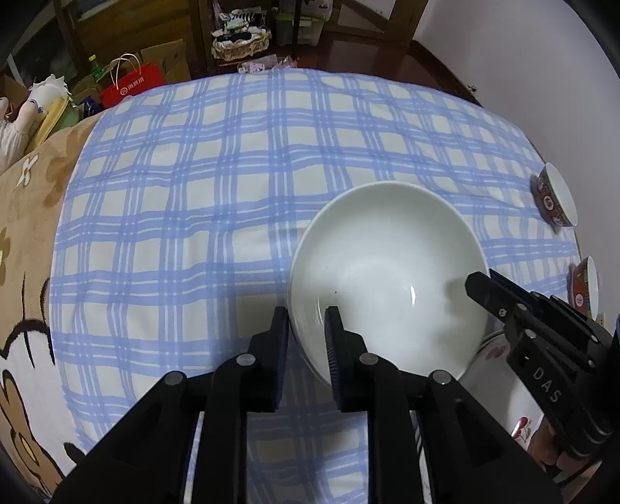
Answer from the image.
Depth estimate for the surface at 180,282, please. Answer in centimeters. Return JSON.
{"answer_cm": 16.7}
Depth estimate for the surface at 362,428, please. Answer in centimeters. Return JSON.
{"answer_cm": 14.8}
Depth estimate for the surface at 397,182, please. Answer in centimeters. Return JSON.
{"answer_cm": 13.4}
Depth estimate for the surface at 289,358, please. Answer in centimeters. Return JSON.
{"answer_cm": 15.9}
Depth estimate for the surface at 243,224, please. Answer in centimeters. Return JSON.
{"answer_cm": 18.6}
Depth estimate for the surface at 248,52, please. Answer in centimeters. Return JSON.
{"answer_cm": 75.1}
